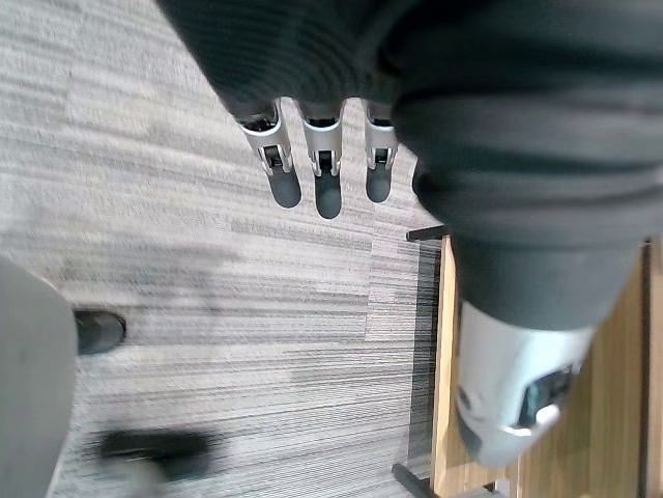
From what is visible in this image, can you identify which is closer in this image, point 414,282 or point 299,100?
point 299,100

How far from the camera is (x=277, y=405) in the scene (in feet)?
1.921

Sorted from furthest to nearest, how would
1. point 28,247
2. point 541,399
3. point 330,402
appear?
point 330,402 > point 28,247 > point 541,399

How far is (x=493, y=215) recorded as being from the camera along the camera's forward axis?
0.199 ft

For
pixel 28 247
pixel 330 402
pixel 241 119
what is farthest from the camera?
pixel 330 402

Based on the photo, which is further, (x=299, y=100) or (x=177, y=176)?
(x=177, y=176)

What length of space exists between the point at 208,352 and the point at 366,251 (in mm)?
369

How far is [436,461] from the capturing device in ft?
2.107

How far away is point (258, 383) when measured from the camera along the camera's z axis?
0.569 metres

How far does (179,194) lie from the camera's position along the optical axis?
0.521 metres

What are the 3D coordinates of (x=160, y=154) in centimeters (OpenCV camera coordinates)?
(-29.2, -16.6, 51.0)

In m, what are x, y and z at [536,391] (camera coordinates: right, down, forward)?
(0.042, 0.029, 0.067)

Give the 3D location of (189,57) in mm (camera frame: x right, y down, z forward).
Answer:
(-257, -338, 535)

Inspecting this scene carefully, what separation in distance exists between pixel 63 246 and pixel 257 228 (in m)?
0.276

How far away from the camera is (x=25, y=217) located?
427 mm

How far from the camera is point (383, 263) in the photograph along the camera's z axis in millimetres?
724

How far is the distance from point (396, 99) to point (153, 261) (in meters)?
0.532

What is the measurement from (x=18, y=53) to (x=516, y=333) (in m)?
0.676

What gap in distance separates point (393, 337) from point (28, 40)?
804 millimetres

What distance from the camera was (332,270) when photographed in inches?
25.69

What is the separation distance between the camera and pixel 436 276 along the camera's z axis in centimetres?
80.8

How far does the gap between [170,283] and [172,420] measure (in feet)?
0.710
